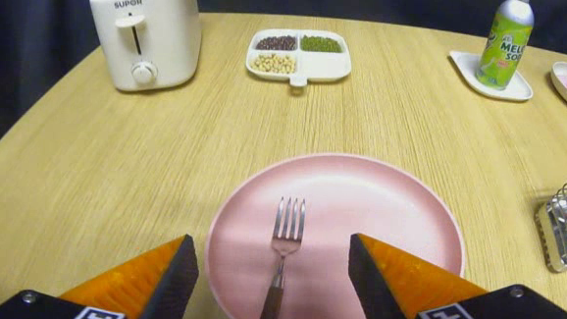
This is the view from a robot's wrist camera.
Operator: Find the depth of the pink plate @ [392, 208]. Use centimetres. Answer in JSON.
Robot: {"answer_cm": 27.8}
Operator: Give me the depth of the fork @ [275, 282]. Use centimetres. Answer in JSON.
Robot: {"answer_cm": 21.3}
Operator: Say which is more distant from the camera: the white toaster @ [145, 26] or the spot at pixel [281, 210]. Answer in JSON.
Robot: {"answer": "white toaster @ [145, 26]"}
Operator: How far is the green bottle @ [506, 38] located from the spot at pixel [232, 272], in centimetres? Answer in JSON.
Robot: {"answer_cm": 47.6}
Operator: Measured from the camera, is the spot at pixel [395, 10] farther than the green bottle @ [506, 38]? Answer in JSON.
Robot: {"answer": true}
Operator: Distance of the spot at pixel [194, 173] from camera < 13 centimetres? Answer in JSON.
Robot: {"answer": false}
